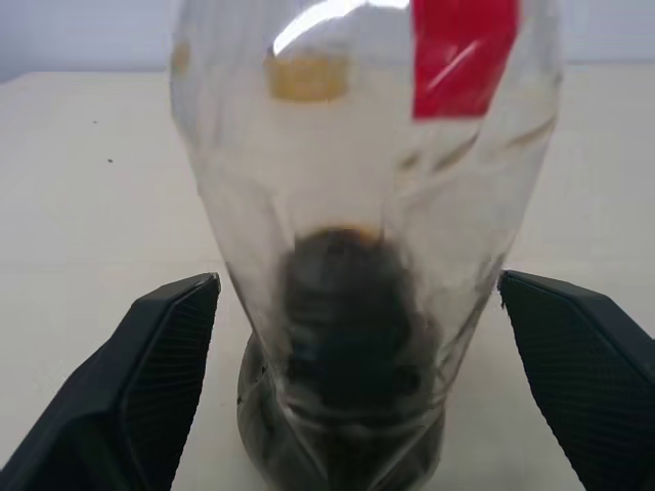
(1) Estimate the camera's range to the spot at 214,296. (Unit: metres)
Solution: about 0.096 m
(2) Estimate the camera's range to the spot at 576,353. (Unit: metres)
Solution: about 0.073 m
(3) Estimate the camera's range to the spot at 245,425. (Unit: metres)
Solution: about 0.091 m
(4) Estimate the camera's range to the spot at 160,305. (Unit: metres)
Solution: about 0.074 m
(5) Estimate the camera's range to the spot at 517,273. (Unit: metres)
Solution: about 0.098 m
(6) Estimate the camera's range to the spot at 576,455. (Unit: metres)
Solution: about 0.072 m
